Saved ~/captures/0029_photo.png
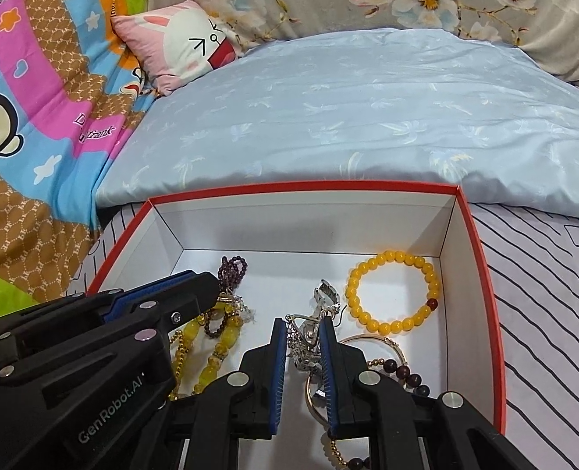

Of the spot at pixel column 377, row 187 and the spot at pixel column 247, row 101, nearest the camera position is the spot at pixel column 377, row 187.
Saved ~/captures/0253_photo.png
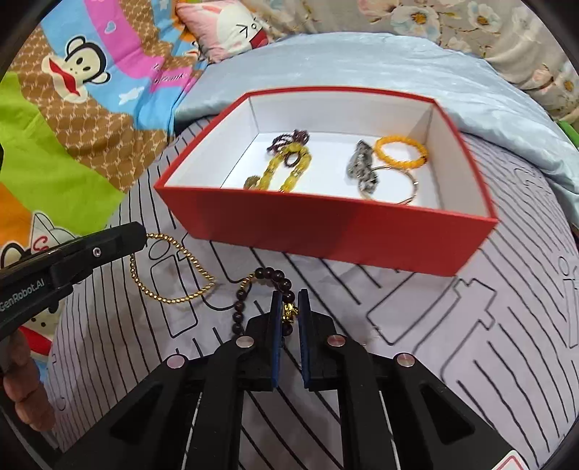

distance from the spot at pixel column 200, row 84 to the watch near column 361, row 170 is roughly 19.5 in
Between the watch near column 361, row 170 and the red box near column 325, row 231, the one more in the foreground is the red box.
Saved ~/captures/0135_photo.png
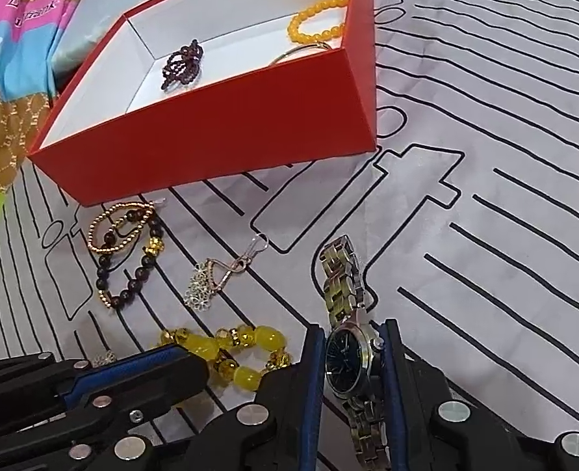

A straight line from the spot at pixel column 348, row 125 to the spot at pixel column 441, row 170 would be 2.0 in long.
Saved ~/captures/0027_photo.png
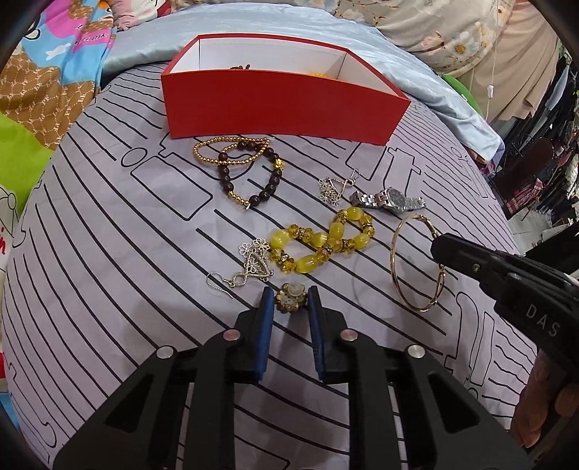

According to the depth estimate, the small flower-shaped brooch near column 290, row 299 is 5.0 in from the camera.
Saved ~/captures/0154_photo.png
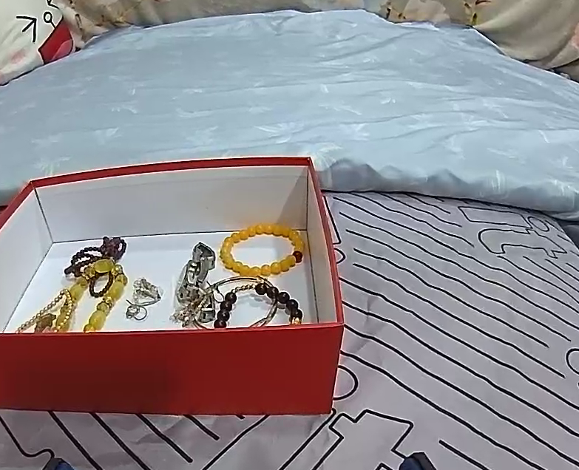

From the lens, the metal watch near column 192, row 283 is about 12.1 in away.
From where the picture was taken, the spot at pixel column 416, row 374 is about 10.0 in away.
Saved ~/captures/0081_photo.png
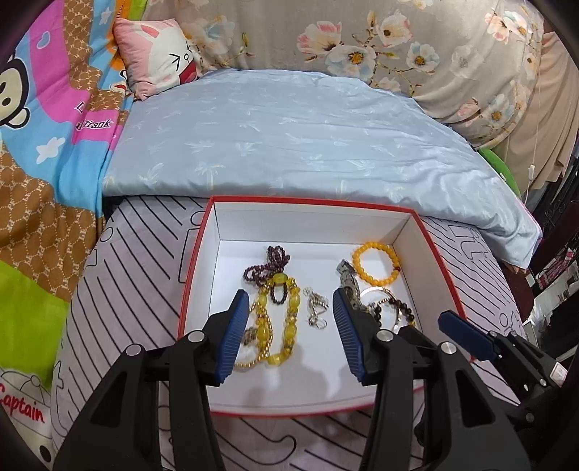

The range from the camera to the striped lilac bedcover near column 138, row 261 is 8.3 in.
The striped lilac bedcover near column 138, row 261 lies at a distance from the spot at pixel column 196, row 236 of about 3.1 in.
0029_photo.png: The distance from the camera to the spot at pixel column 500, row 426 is 2.1 in.
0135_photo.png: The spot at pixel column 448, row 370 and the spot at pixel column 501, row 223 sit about 2.7 in from each other.
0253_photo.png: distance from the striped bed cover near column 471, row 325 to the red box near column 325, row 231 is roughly 5.0 in
